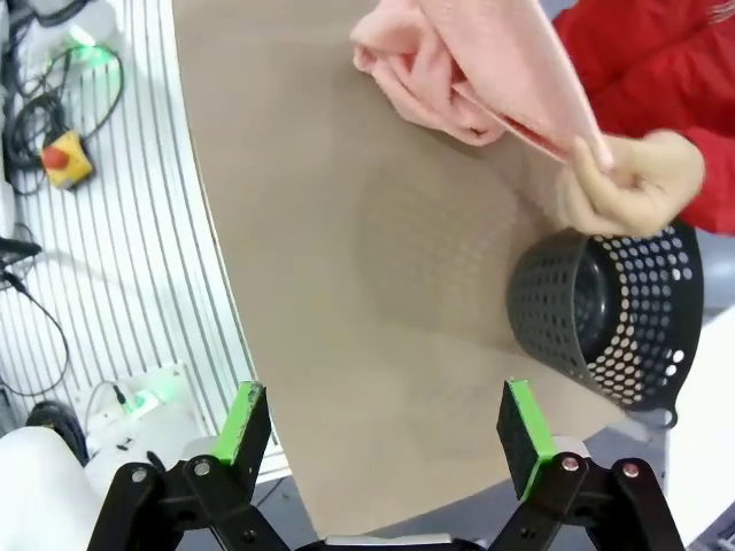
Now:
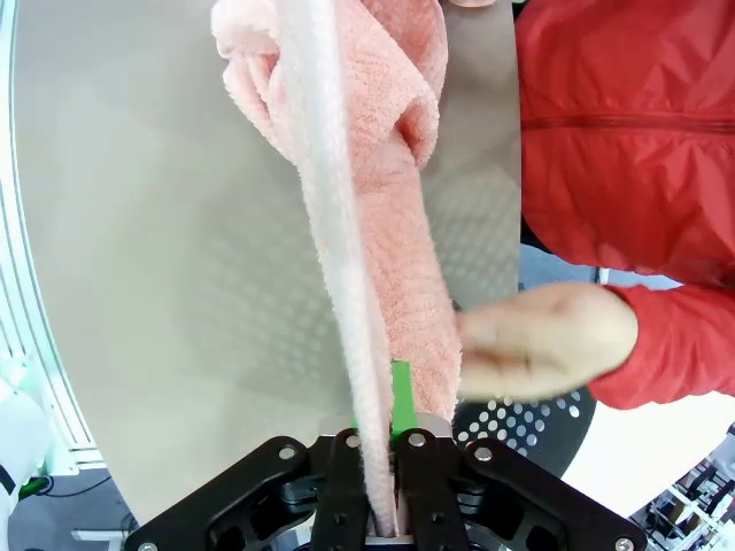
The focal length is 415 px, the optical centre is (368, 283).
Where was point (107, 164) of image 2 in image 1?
[286, 151]
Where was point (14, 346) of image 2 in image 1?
[165, 356]
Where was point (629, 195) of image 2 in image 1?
[658, 103]
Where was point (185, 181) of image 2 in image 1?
[351, 159]
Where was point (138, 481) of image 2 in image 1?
[312, 455]
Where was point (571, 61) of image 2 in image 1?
[590, 39]
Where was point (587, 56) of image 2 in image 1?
[599, 31]
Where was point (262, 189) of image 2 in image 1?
[410, 160]
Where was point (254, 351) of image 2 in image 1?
[422, 293]
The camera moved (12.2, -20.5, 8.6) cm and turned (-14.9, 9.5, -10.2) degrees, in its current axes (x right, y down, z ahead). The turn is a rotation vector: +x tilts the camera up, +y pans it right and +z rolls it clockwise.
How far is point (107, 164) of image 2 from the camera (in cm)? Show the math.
In image 1: (286, 151)
Lens distortion: too large to triangulate
Estimated depth ≈ 35.5 cm
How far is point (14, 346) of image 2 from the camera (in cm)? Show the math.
In image 1: (165, 356)
Lens distortion: too large to triangulate
Estimated depth ≈ 48.3 cm
